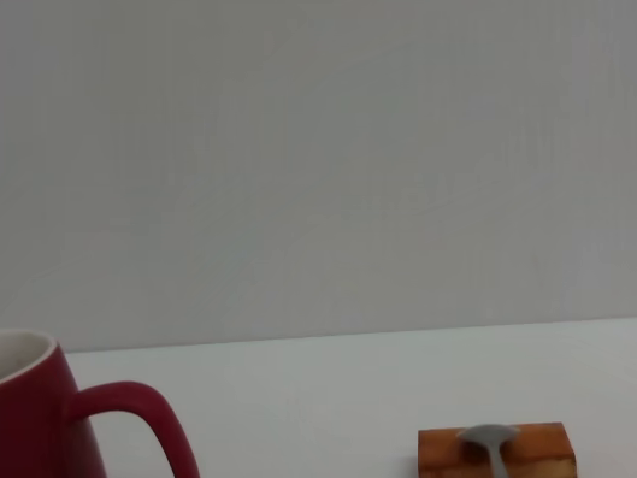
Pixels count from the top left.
How far does the point at x=593, y=116 lie from the point of view of this shot? Round it.
Answer:
0.44 meters
how much farther is the point at x=253, y=324 compared to the point at x=153, y=456
Round it.
Answer:
0.14 meters
I'd like the distance from the camera to the point at x=430, y=158. Round it.
Answer:
0.46 meters
Compute the depth of the point at x=240, y=288 in camera coordinates. Round it.
Answer:
0.50 meters
distance from the point at x=593, y=116 to the point at x=253, y=324? Round it.
Answer:
0.26 meters
